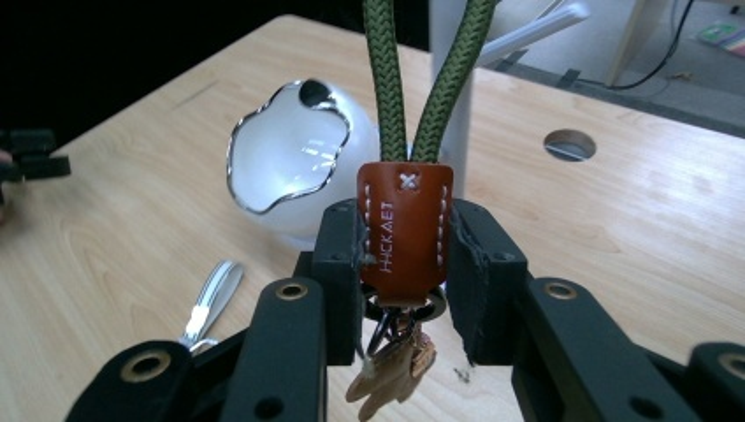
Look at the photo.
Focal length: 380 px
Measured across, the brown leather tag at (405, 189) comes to 2 cm.
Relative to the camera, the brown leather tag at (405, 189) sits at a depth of 9 cm.
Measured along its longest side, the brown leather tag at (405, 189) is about 3 cm.
